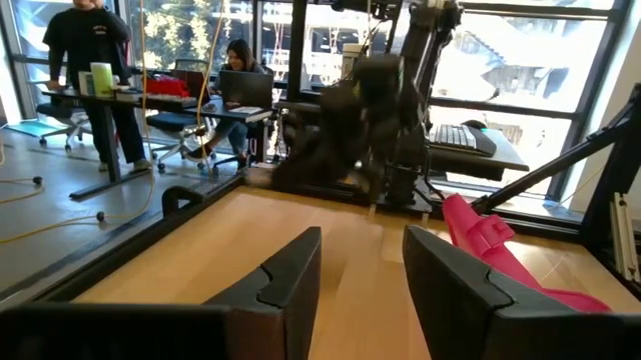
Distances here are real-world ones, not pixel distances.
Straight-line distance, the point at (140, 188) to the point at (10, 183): 0.96 metres.
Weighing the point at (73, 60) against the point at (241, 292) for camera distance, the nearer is the point at (241, 292).
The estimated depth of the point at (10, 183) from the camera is 2.52 metres.
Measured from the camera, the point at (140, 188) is 2.65 metres away.
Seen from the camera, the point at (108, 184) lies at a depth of 2.60 metres.
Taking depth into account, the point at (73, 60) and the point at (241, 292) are 3.11 metres apart.
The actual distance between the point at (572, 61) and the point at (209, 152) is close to 3.25 metres.
